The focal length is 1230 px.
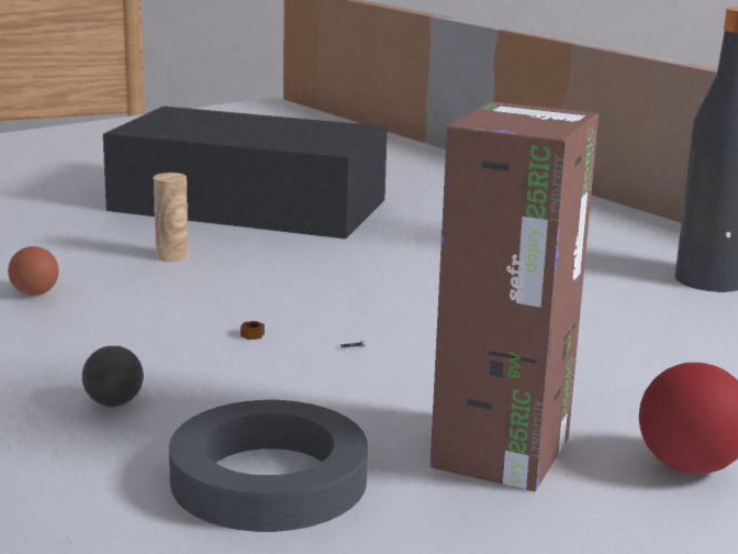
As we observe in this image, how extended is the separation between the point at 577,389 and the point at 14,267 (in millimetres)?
448

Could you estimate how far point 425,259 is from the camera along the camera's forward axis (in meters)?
1.100

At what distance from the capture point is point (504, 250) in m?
0.679

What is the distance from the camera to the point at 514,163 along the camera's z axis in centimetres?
66.1

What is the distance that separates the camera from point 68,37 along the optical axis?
2260 millimetres

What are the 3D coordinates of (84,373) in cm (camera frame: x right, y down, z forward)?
(-18.4, 6.2, 79.4)

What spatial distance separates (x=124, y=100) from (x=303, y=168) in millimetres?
1289

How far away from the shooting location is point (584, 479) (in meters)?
0.734

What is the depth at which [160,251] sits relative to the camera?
107.5 centimetres

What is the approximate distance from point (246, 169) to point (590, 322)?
368 mm

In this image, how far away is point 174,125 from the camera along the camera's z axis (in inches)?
48.06

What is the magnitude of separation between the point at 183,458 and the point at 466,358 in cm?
17.0

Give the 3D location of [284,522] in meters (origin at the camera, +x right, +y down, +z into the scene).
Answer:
(-0.046, 0.133, 0.669)

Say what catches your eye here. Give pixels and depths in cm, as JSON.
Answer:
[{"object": "ball", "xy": [33, 270], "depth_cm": 96.8}, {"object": "box", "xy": [511, 289], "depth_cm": 68.5}]

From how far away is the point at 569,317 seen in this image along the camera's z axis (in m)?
0.727
